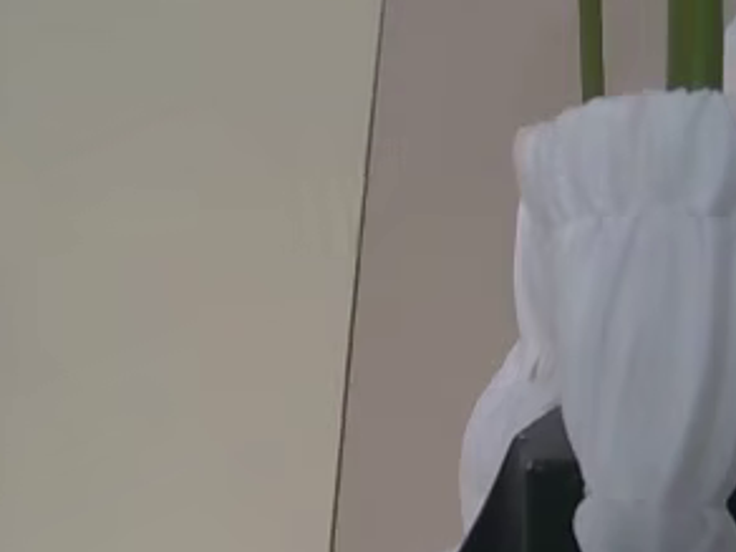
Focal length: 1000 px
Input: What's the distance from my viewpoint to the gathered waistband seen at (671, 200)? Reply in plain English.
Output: The distance from the camera to the gathered waistband seen at (671, 200) is 2.5 in.
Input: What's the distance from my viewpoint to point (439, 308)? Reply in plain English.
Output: The distance from the camera to point (439, 308) is 11.7 in.
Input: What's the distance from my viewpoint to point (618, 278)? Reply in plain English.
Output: The distance from the camera to point (618, 278) is 2.5 in.
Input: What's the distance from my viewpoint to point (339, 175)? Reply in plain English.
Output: The distance from the camera to point (339, 175) is 13.7 in.
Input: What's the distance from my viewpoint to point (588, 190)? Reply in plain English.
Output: The distance from the camera to point (588, 190) is 2.6 in.
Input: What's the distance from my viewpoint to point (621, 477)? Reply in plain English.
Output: The distance from the camera to point (621, 477) is 2.4 in.
